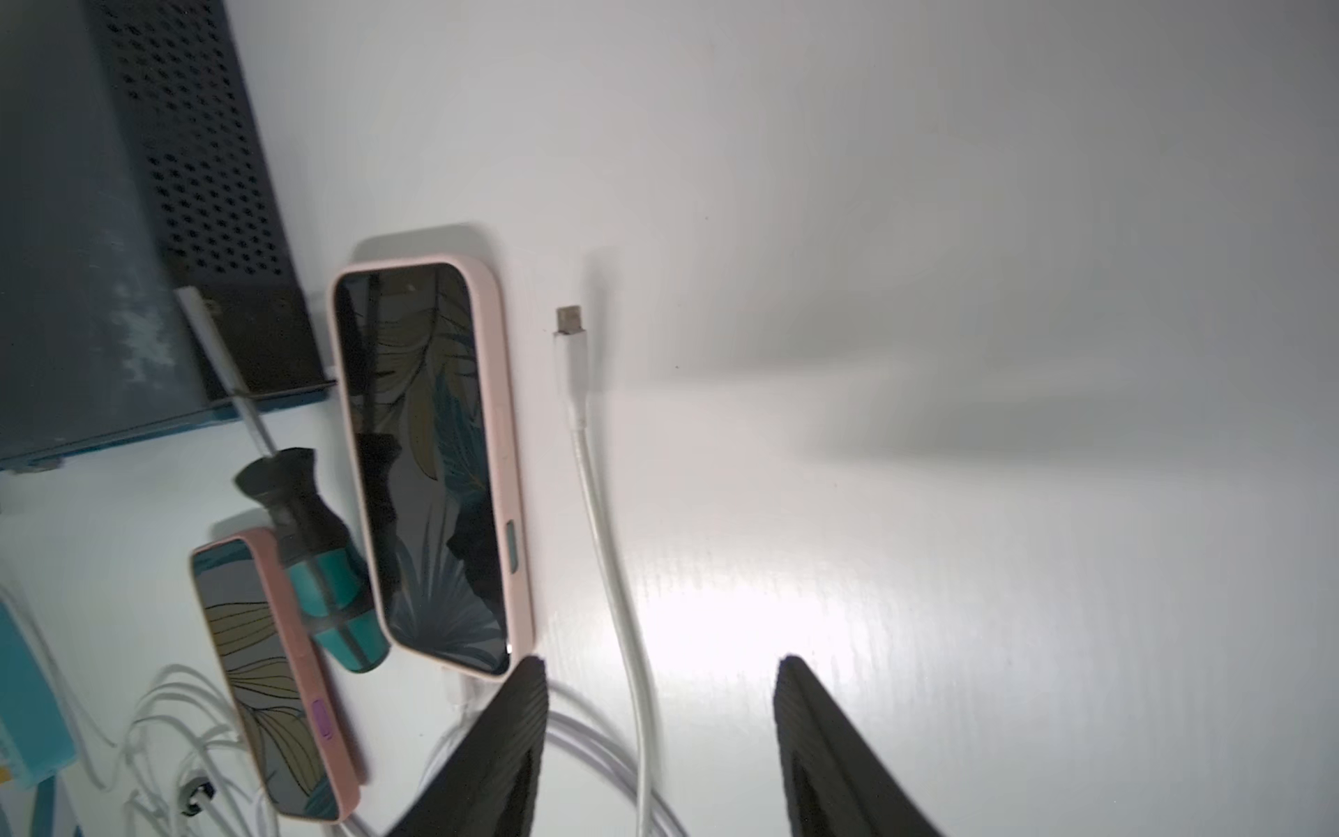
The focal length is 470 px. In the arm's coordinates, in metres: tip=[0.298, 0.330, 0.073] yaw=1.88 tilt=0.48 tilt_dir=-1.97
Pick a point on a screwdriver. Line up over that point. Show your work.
Screwdriver: pixel (318, 556)
Spot straight below the gripper: (727, 556)
Error right in the picture ≈ -0.158 m
Error up in the picture ≈ -0.019 m
Picture right, in the arm's axes = (cos(yaw), sin(yaw)) = (cos(1.88), sin(1.88)) = (-0.304, 0.953)
Picture up, in the arm's axes = (-sin(yaw), cos(yaw)) = (-0.953, -0.304)
Move = error right × picture right + error up × picture up = -0.158 × (-0.304, 0.953) + (-0.019) × (-0.953, -0.304) = (0.066, -0.145) m
New position = tip + move = (0.298, 0.330) + (0.066, -0.145) = (0.364, 0.185) m
Distance to move = √(0.066² + (-0.145)²) = 0.159 m
Lined up to begin with (within 0.02 m)? 0.159 ≥ 0.02, so no
